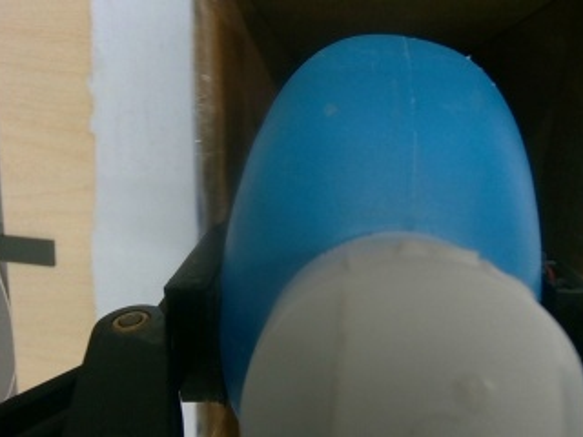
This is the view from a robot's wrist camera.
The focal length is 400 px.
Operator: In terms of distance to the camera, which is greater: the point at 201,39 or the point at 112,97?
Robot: I think the point at 112,97.
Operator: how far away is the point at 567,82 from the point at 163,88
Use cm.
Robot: It comes to 23.0 centimeters.
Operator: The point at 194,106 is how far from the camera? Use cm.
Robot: Approximately 26.3 centimeters.
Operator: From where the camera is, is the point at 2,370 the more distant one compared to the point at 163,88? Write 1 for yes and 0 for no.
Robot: 1
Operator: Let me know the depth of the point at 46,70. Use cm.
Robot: Approximately 28.4 centimeters.
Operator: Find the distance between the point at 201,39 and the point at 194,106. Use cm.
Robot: Looks like 18.2 centimeters.
